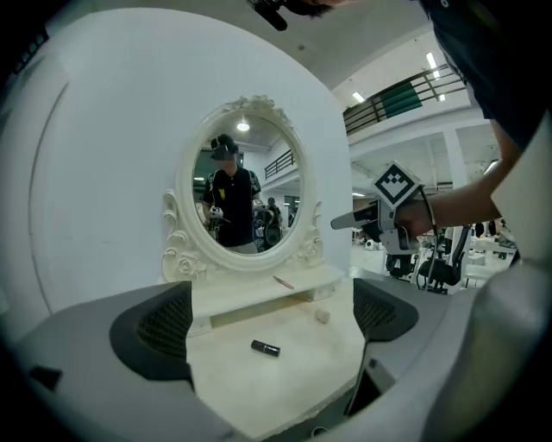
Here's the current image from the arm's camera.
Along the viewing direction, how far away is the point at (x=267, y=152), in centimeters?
The camera is 55.0cm from the point at (x=267, y=152).

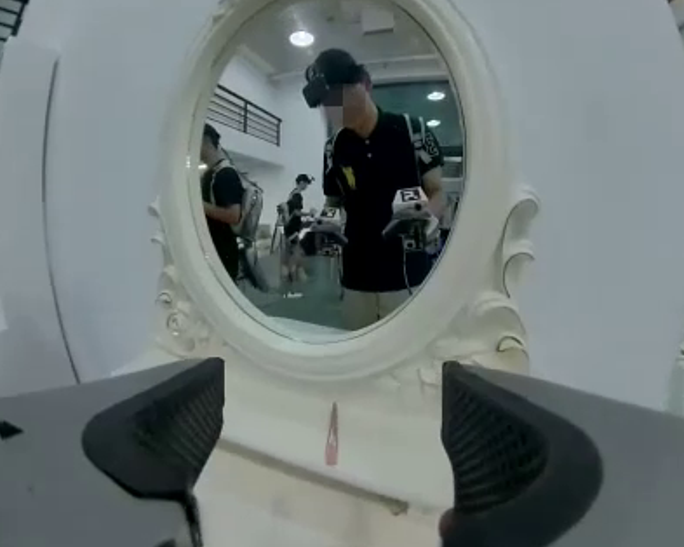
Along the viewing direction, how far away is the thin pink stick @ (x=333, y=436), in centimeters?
The camera is 34.9cm from the thin pink stick @ (x=333, y=436).

